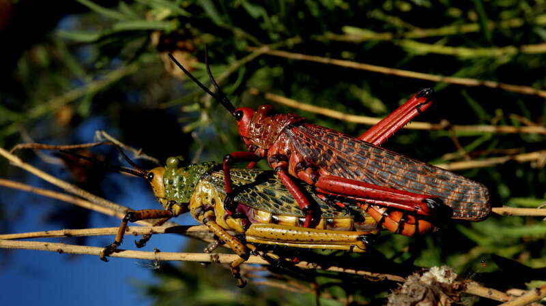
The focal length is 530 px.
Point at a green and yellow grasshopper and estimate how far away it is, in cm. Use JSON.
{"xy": [250, 215], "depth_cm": 12.7}
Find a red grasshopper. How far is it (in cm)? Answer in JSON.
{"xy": [353, 165], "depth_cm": 12.4}
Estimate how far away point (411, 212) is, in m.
0.114
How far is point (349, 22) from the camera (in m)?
0.171
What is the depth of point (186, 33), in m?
0.164
